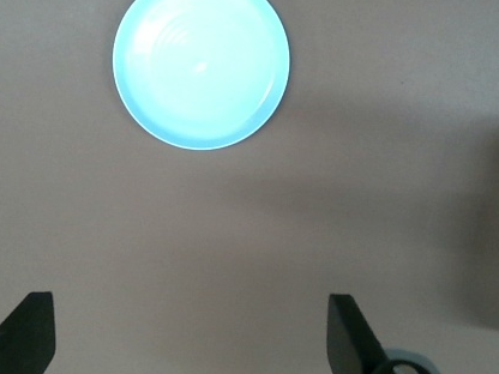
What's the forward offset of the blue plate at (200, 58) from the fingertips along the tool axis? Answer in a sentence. Projected onto the approach axis, the distance from the fingertips to the blue plate at (200, 58) comes to 13.6 inches.
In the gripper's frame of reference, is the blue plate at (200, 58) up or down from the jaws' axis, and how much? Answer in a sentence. Viewed through the wrist-mounted camera, the blue plate at (200, 58) is displaced vertically from the gripper's boresight by 4.9 inches up.
